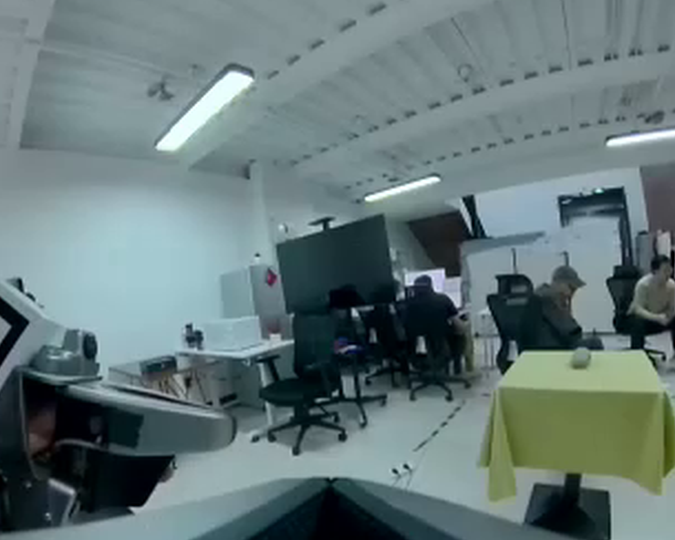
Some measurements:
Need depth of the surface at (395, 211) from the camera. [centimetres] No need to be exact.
579
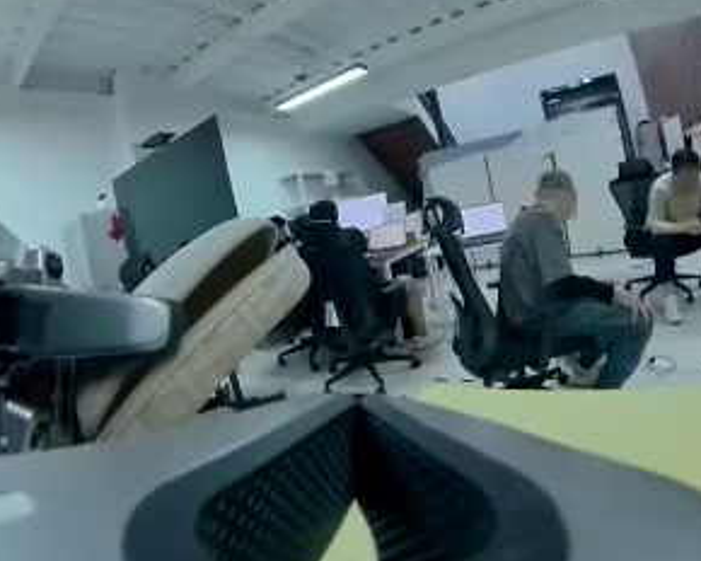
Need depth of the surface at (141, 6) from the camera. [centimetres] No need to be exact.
199
